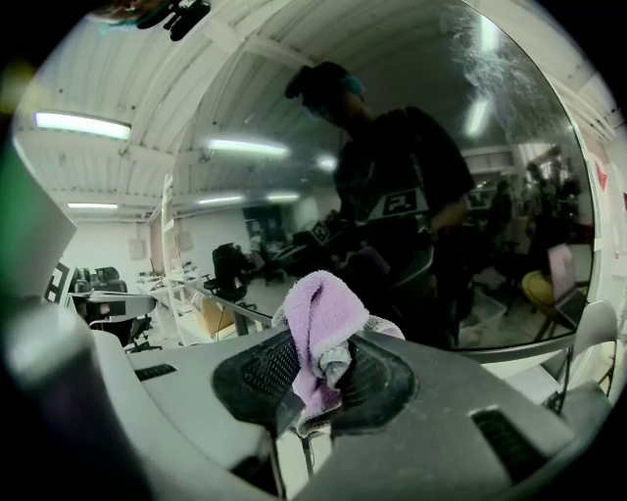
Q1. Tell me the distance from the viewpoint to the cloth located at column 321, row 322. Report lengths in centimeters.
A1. 8.4 cm

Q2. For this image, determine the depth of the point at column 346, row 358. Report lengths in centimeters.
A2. 7.3 cm

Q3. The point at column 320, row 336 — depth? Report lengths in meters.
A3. 0.081 m

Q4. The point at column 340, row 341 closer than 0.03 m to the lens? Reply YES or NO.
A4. NO

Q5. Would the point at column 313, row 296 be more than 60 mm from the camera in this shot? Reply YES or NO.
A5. YES

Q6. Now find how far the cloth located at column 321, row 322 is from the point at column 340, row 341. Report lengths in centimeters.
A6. 1.6 cm

